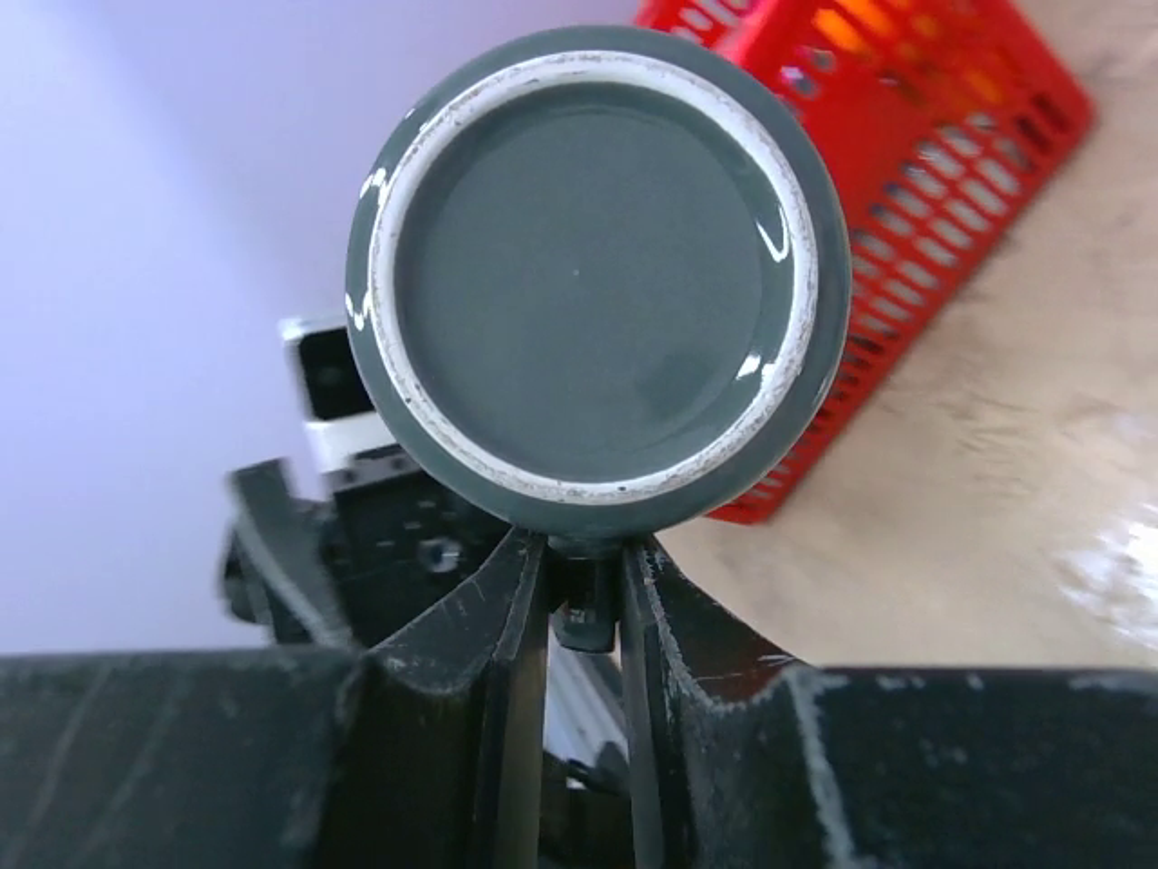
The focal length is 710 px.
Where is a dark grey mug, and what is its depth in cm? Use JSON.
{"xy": [597, 267], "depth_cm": 10.9}
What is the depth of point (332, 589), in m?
0.23
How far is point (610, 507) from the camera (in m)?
0.11
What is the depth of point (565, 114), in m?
0.11
